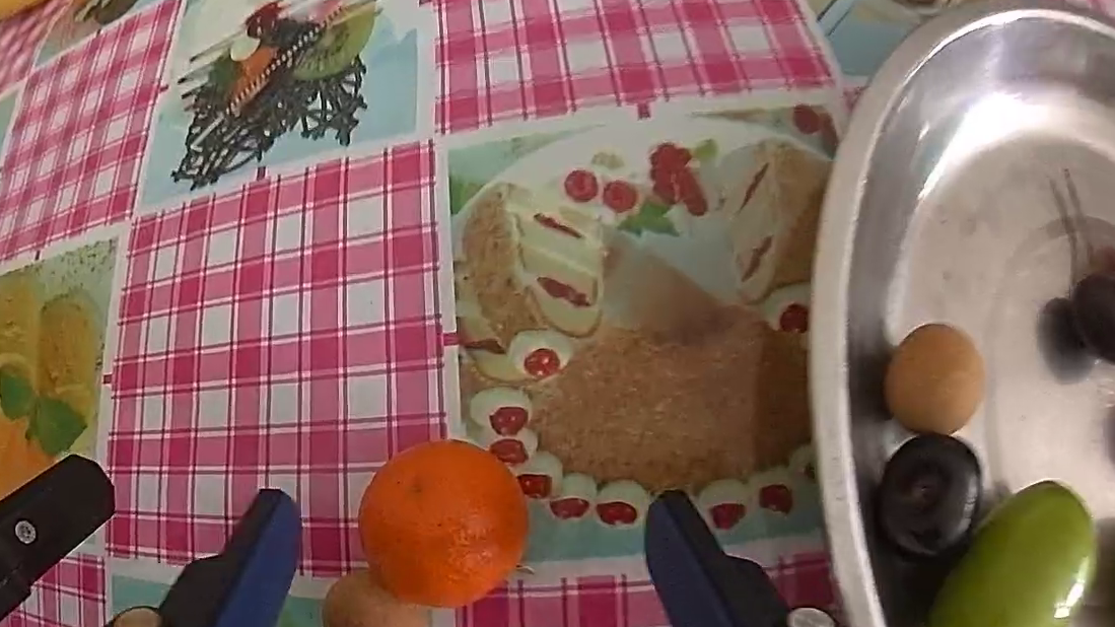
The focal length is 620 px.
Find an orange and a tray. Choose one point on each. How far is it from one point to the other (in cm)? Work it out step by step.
Orange: pixel (444, 509), depth ~ 12.4 cm
Tray: pixel (946, 234), depth ~ 13.2 cm
Gap in the image plane ~ 15.0 cm
Depth gap = 13.2 - 12.4 = 0.8 cm
Distance = sqrt(gap in the image plane**2 + depth gap**2) = sqrt(15.0**2 + 0.8**2) = 15.0 cm
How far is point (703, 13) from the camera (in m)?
0.170
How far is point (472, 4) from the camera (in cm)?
19.4
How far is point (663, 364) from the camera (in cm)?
14.9
